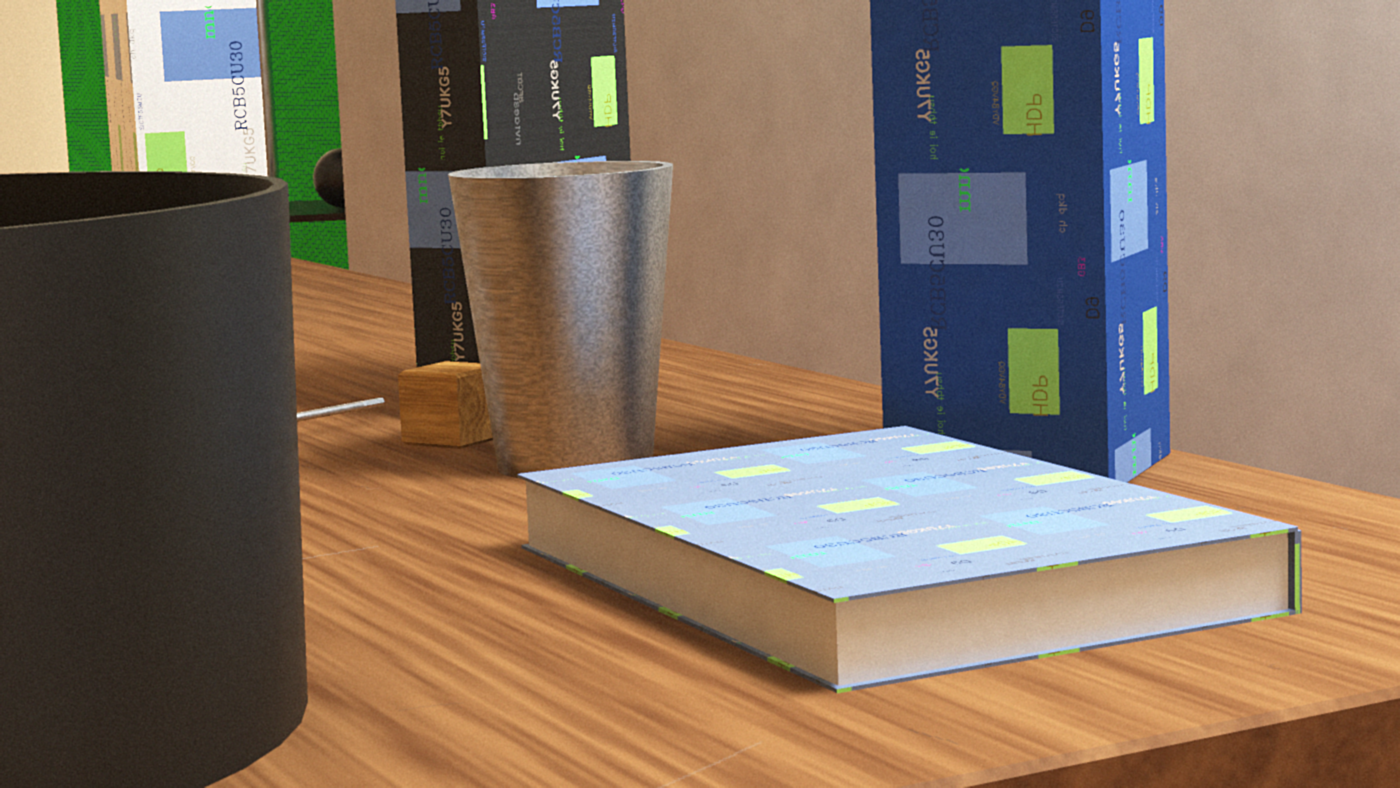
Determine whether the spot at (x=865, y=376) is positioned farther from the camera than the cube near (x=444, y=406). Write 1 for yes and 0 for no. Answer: 1
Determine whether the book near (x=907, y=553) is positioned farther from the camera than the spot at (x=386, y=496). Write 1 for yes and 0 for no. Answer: 0
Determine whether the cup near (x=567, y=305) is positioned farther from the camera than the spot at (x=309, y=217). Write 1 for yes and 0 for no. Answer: 0
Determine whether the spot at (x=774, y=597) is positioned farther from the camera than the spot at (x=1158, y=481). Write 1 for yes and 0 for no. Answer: 0
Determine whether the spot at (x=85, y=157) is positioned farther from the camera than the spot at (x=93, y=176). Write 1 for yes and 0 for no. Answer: 1
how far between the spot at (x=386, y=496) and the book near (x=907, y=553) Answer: Straight line: 0.258 meters.
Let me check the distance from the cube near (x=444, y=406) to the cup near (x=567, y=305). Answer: Roughly 0.099 meters.
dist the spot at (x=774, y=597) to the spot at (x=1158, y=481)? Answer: 0.233 meters or so.
